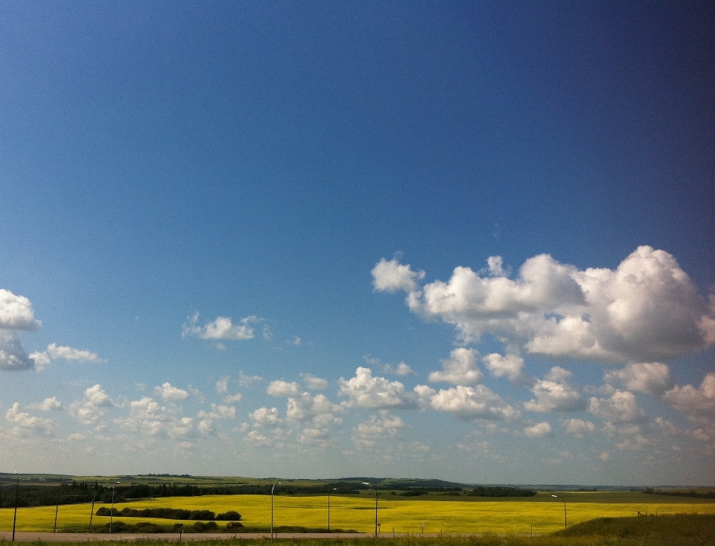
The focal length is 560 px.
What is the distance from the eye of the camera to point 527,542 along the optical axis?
53000 mm

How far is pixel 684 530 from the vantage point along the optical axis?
4959 centimetres

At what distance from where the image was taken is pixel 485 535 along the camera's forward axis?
6309 cm

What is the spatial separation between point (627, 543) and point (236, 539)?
4193 cm

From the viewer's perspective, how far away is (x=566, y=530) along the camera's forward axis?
73.1 meters

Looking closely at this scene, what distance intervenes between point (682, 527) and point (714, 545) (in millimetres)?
17126

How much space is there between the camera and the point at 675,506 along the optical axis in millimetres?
65500

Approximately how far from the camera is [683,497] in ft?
180

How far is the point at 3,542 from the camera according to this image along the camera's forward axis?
2670 inches

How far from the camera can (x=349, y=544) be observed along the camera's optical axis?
55.1 m

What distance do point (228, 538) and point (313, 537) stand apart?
38.6ft

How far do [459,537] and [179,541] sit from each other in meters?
33.5

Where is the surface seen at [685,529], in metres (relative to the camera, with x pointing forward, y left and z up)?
(49.53, -28.81, -22.56)

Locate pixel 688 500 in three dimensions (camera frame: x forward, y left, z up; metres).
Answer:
(53.81, -31.58, -21.67)

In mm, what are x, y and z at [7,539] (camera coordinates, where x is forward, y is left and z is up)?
(79625, 49463, -37636)

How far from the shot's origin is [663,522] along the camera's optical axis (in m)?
60.0
